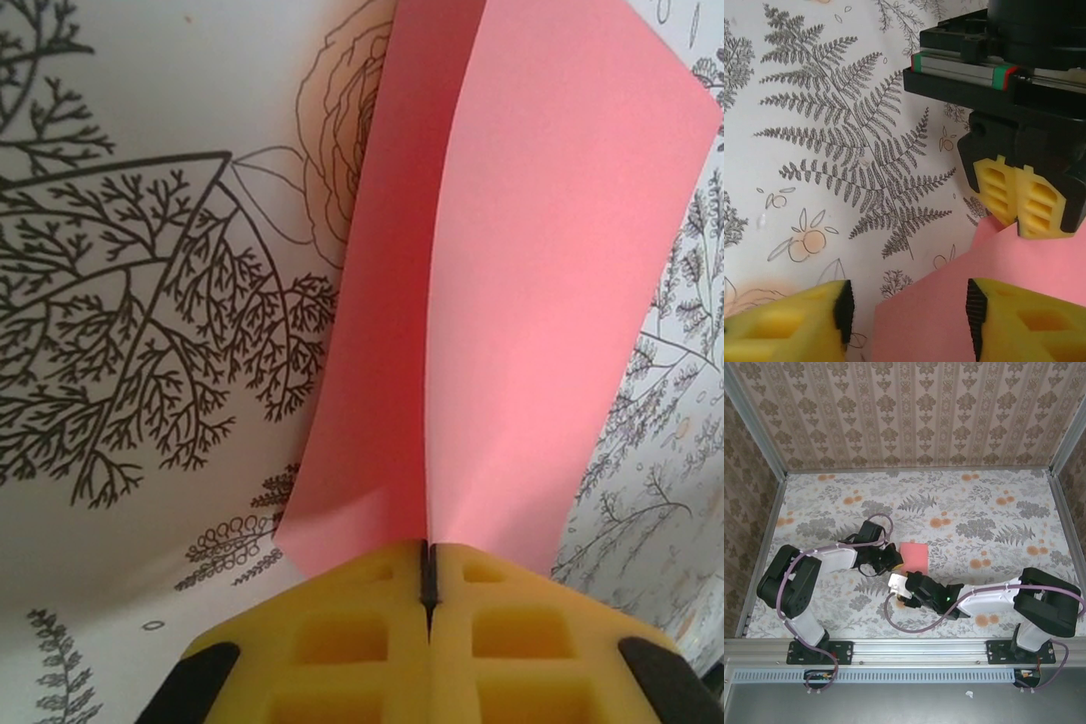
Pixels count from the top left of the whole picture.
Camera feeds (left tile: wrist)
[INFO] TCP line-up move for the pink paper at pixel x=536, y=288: Right by 2.1 centimeters; up by 3.1 centimeters.
